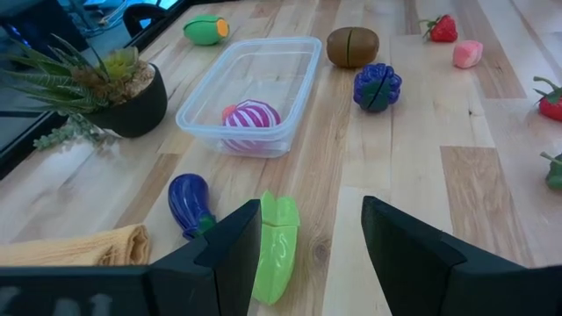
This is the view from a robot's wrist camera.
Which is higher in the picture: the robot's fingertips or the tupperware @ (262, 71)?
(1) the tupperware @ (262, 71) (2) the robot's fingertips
1

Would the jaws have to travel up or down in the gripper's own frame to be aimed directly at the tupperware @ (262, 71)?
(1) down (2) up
2

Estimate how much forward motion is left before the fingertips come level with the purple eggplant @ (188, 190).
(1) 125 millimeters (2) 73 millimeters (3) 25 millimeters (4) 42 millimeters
1

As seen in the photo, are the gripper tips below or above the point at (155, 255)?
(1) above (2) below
1

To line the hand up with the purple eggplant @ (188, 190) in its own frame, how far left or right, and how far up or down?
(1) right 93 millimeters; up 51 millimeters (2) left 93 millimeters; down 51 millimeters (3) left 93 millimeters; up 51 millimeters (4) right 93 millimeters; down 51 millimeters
2

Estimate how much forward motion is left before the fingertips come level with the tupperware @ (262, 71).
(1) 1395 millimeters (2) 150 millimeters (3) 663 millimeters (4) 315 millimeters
4

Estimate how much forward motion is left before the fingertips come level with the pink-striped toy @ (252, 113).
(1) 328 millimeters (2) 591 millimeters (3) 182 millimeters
3

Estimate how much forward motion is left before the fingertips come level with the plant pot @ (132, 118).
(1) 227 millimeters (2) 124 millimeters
1

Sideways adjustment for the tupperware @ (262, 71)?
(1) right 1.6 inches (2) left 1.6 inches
2

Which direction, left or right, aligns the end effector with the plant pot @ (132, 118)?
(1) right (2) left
2

